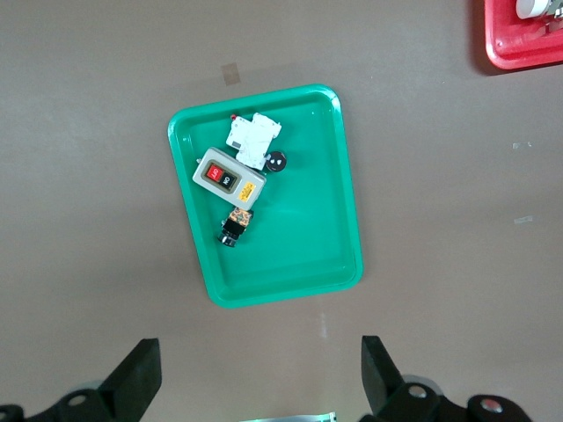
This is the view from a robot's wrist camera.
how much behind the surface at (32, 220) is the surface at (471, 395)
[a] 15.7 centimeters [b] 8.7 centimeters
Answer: b
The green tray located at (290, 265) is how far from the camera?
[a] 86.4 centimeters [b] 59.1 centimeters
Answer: b
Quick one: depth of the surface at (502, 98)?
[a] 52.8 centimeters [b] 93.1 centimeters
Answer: a
